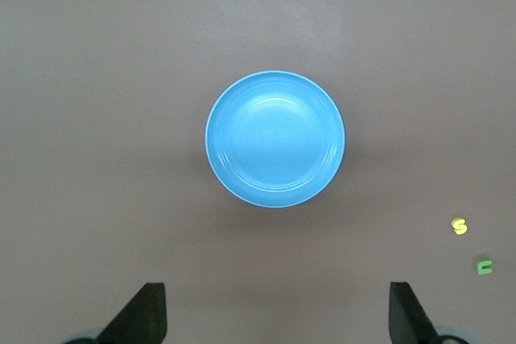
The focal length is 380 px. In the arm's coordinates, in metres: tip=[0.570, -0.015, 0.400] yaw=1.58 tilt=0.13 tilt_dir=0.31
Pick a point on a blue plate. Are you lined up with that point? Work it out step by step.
Blue plate: pixel (274, 127)
Spot straight below the gripper: (285, 133)
Gap right in the image ≈ -0.016 m
Gap up in the image ≈ 0.008 m
Image right, in the arm's axes = (cos(yaw), sin(yaw)) = (cos(1.58), sin(1.58)) = (-0.009, 1.000)
Image up, in the arm's axes = (-sin(yaw), cos(yaw)) = (-1.000, -0.009)
Move = gap right × image right + gap up × image up = -0.016 × (-0.009, 1.000) + 0.008 × (-1.000, -0.009) = (-0.008, -0.016) m
Goal = tip + move = (0.570, -0.015) + (-0.008, -0.016) = (0.562, -0.031) m
Distance to move = √((-0.008)² + (-0.016)²) = 0.018 m
Lined up (within 0.02 m)? 0.018 < 0.02, so yes
